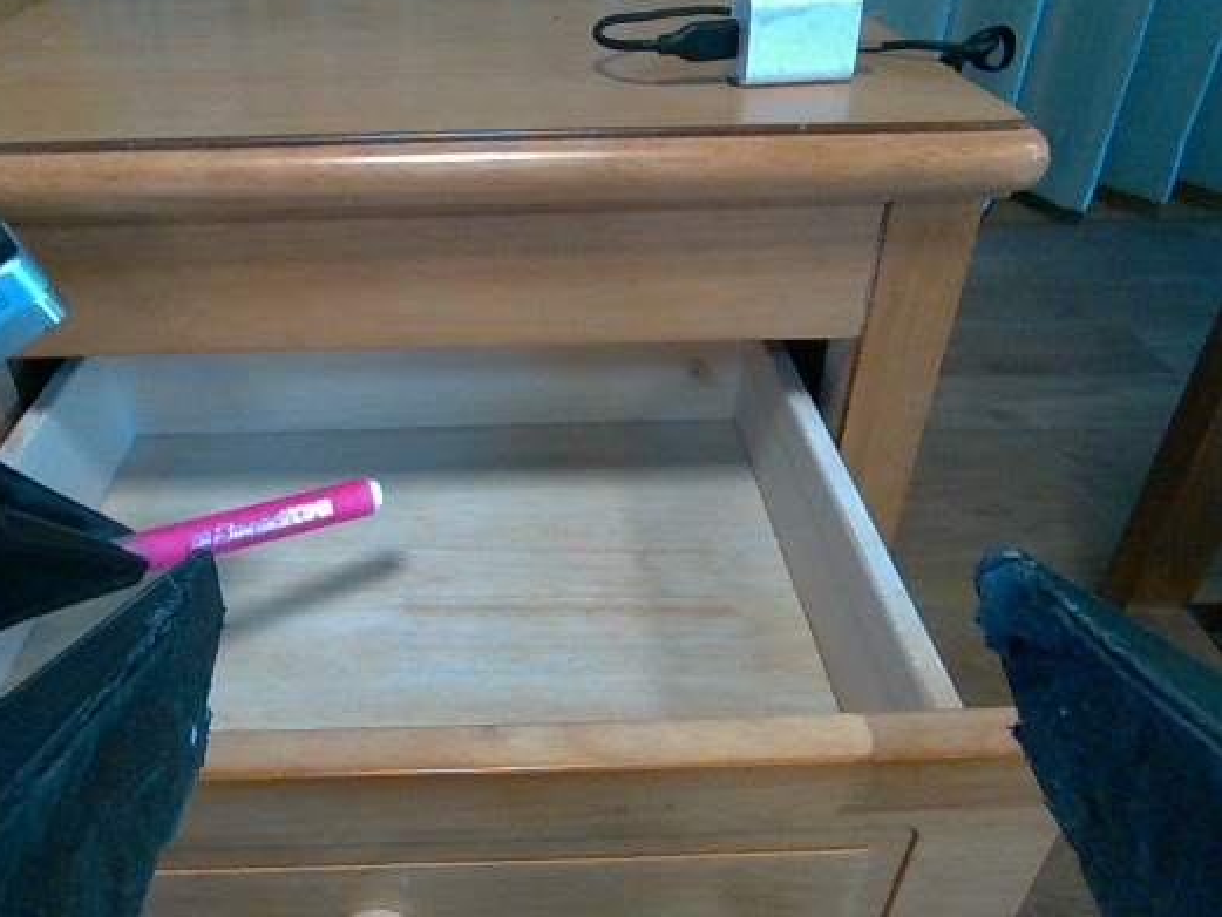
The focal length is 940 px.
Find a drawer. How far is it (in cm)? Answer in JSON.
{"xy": [467, 742], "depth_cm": 23.1}
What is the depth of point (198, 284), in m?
0.364
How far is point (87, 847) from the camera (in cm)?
7.6
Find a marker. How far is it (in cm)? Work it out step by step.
Pixel: (256, 526)
Opposite edges: (137, 555), (380, 491)
Size in pixels = √((380 − 137)² + (555 − 491)²) = 251 px
Real size ≈ 9.5 cm
Depth = focal length × real size ÷ size in pixels = 940 × 9.5 ÷ 251 = 35.6 cm
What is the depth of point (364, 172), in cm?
32.7
